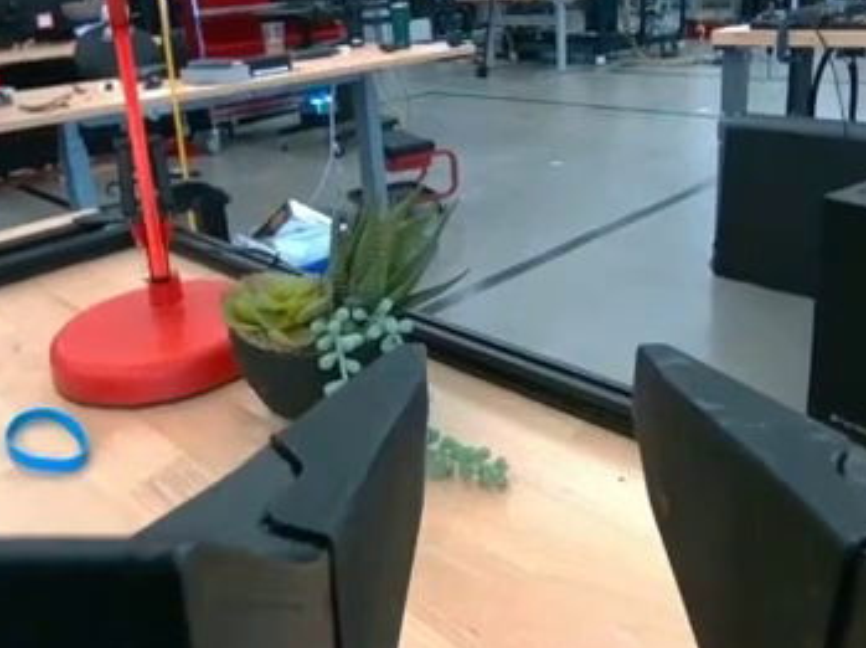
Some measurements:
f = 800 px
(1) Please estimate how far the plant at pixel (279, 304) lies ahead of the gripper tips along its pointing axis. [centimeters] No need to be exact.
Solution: 30
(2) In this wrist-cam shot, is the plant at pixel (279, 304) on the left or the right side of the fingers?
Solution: left
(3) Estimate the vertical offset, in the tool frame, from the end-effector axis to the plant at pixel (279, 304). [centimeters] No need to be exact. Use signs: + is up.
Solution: -13
